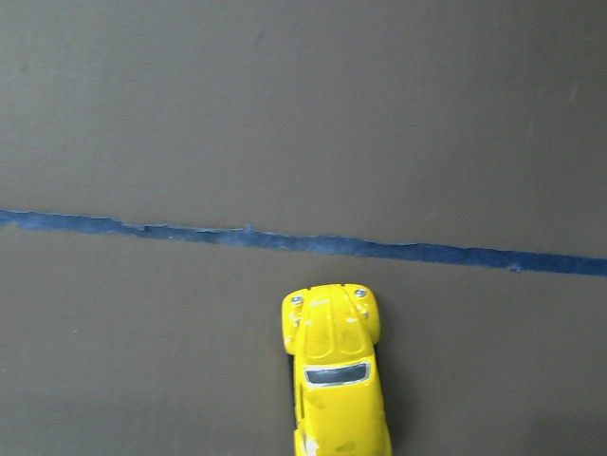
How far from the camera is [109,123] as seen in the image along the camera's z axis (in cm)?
23.5

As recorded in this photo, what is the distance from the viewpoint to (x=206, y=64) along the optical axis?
23.7cm

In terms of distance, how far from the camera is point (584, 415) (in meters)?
0.24

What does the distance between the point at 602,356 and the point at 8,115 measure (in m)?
0.34

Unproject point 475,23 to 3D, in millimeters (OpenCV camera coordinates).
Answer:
(93, -113, 239)

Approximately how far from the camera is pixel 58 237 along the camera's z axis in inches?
9.19

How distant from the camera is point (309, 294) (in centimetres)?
22.0

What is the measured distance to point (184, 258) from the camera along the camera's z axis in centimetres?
23.4

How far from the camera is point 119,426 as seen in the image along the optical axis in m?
0.23

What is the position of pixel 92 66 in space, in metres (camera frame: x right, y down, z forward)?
(-0.113, -0.088, 0.236)

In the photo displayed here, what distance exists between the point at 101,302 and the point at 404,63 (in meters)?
0.21

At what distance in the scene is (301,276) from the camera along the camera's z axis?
23.5cm

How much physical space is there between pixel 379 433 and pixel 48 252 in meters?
0.19

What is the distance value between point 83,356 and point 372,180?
0.18 metres

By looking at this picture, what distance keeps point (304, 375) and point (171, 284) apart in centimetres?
8.6

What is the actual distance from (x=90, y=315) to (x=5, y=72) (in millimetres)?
138

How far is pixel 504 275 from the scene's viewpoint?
9.32 inches

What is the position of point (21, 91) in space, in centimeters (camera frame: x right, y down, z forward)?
(-15.1, -7.4, 23.5)
